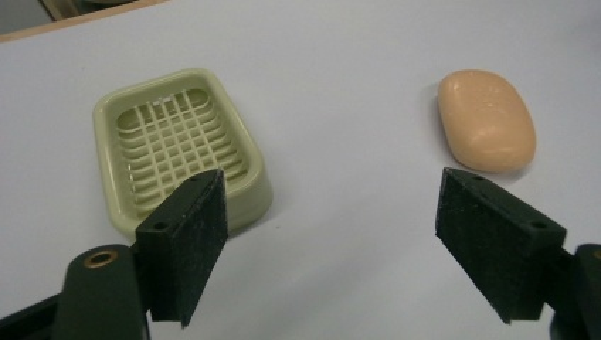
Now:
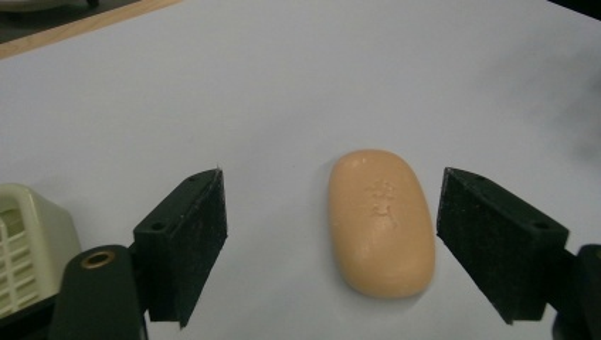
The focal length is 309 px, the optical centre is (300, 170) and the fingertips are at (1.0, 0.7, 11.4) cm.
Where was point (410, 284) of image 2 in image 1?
[515, 159]
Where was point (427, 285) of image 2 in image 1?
[529, 162]
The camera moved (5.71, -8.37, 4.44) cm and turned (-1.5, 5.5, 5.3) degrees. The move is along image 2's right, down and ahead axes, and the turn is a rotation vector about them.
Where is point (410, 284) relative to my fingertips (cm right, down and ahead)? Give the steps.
In image 1: (515, 159)
Lens distortion: small
Without the rotation = (515, 159) rotated by (1.5, -5.5, -5.3) degrees = (472, 134)
Parallax in y = 134 − 284 = -150 px
Pixels from centre = 134 − 170 = -36 px
Depth = (focal length × move down − pixels from centre × move ahead) ÷ parallax = (309 × (-8.37) − (-36) × 4.44) ÷ (-150) = (-2586.33 − (-159.84)) ÷ (-150) = -2426.49 ÷ (-150) = 16.2 cm
Right of the camera = (x − centre x) × depth ÷ focal length = (410 − 300) × 16.2 ÷ 309 = 5.8 cm
Down from the camera = (y − centre y) × depth ÷ focal length = (284 − 170) × 16.2 ÷ 309 = 6.0 cm
From the fingertips = (right, down, depth) − fingertips = (5.8, 6.0, 16.2) − (1.0, 0.7, 11.4) = (4.8, 5.3, 4.8) cm
Between the fingers? no
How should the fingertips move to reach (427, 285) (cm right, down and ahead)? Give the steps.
In image 1: (529, 162)
Lens distortion: small
Without the rotation = (529, 162) rotated by (1.5, -5.5, -5.3) degrees = (484, 136)
Parallax in y = 136 − 285 = -149 px
Pixels from centre = 136 − 170 = -34 px
Depth = (focal length × move down − pixels from centre × move ahead) ÷ parallax = (309 × (-8.37) − (-34) × 4.44) ÷ (-149) = (-2586.33 − (-150.96)) ÷ (-149) = -2435.37 ÷ (-149) = 16.3 cm
Right of the camera = (x − centre x) × depth ÷ focal length = (427 − 300) × 16.3 ÷ 309 = 6.7 cm
Down from the camera = (y − centre y) × depth ÷ focal length = (285 − 170) × 16.3 ÷ 309 = 6.1 cm
From the fingertips = (right, down, depth) − fingertips = (6.7, 6.1, 16.3) − (1.0, 0.7, 11.4) = (5.7, 5.4, 4.9) cm
Between the fingers? no
